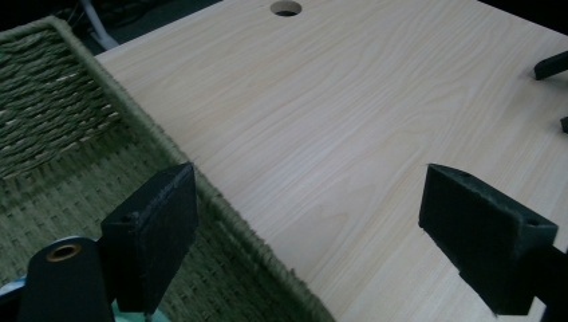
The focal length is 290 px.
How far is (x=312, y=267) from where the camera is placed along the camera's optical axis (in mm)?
231

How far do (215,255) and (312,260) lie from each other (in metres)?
0.078

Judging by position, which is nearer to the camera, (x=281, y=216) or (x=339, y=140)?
(x=281, y=216)

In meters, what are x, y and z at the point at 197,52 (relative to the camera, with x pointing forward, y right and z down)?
(0.379, -0.113, -0.141)

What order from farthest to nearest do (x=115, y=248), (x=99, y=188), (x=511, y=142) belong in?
(x=511, y=142), (x=99, y=188), (x=115, y=248)

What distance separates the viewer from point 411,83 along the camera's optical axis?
0.355m

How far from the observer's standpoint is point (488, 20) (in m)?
0.439

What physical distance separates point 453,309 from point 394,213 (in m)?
0.082

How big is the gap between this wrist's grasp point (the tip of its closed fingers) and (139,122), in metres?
0.104

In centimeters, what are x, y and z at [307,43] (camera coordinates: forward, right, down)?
(39.6, 3.2, -16.0)

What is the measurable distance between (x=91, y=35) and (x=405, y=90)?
1.667m

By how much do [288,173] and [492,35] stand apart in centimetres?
38.2

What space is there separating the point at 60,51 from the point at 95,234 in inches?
5.81

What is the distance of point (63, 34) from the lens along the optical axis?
20.4 centimetres

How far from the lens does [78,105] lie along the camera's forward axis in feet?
0.857

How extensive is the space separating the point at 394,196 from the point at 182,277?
193 millimetres

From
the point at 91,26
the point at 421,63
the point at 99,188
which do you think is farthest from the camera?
the point at 91,26

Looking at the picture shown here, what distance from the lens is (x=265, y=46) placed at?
15.35 inches

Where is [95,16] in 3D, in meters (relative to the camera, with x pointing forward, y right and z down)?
(1.356, -0.886, -0.679)

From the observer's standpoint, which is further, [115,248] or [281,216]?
[281,216]

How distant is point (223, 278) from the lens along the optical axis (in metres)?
0.221

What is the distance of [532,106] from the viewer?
0.338 metres

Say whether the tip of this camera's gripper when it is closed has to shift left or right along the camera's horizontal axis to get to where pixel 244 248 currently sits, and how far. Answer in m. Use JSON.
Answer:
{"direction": "left", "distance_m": 0.027}

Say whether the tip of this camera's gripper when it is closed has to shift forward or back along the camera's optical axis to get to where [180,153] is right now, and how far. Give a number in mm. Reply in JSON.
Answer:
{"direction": "forward", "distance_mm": 26}

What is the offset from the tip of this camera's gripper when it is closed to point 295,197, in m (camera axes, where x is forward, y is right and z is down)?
(0.151, 0.001, 0.026)

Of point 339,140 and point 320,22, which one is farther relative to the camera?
point 320,22

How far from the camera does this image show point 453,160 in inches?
11.47
